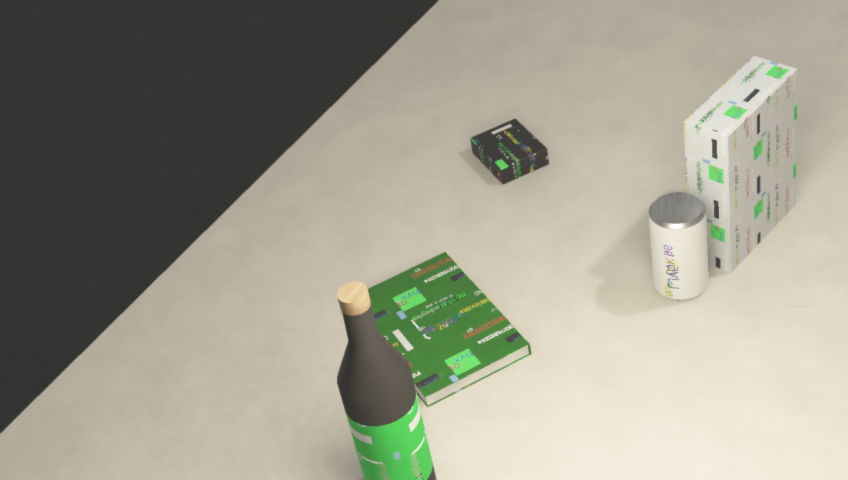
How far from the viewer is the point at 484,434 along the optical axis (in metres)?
1.596

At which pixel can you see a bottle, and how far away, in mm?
[380, 397], 1403 mm

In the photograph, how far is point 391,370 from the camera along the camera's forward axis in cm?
140.4

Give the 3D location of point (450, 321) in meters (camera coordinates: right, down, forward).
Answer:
(0.032, 0.099, 1.718)

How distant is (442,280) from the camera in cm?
177.6

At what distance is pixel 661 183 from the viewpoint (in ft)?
6.171

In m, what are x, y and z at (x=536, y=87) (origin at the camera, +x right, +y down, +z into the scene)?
(0.167, -0.226, 2.093)

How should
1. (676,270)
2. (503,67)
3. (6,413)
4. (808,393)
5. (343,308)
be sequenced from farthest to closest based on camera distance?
1. (6,413)
2. (503,67)
3. (676,270)
4. (808,393)
5. (343,308)

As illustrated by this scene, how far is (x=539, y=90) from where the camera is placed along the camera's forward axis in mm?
2086

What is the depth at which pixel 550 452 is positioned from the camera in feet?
5.123

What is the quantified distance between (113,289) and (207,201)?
0.337 metres

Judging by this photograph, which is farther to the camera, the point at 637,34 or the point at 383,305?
the point at 637,34

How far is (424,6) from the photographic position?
3.917m

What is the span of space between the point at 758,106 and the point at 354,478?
0.627 meters

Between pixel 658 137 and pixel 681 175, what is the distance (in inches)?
3.60

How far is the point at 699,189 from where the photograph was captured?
1.679 m

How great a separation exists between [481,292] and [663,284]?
0.223m

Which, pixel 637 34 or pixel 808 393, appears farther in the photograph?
pixel 637 34
